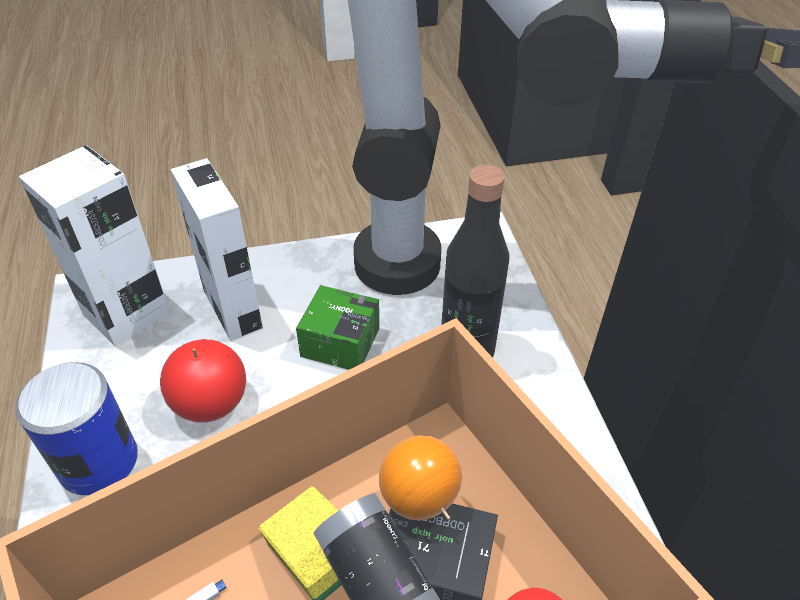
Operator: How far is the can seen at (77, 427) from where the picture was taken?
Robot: 59.6 cm.
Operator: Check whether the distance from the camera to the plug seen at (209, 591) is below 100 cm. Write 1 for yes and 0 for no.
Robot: 1
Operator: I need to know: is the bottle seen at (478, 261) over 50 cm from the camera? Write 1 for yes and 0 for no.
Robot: 1
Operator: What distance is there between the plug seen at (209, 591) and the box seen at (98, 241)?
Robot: 34.1 cm.
